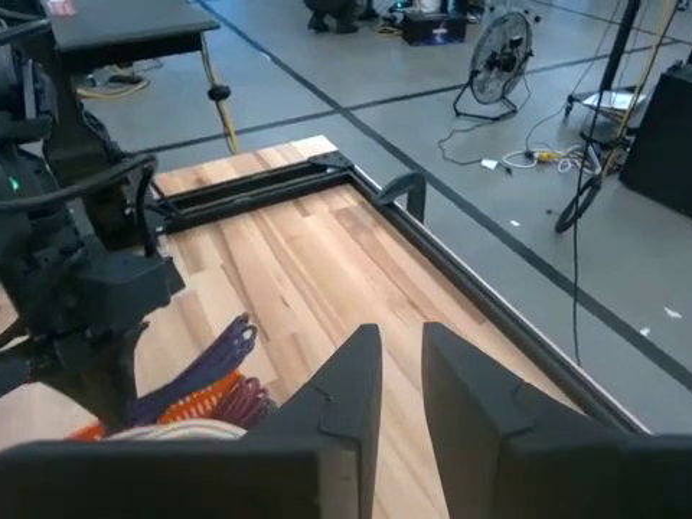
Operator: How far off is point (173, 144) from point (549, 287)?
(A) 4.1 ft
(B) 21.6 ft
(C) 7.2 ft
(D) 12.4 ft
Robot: (C) 7.2 ft
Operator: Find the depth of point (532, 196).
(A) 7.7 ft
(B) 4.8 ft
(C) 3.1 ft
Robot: (A) 7.7 ft
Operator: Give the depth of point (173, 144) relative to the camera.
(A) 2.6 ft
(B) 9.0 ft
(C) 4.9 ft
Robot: (B) 9.0 ft
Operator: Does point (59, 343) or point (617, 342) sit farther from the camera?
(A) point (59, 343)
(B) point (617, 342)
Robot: (B) point (617, 342)
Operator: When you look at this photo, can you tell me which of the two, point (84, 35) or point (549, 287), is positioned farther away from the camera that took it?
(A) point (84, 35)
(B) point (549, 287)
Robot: (B) point (549, 287)
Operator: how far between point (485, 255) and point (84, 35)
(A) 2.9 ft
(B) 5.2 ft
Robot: (B) 5.2 ft
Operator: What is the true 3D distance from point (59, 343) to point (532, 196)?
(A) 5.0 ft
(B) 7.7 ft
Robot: (B) 7.7 ft
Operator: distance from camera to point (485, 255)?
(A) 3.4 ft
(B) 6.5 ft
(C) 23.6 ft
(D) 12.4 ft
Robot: (B) 6.5 ft
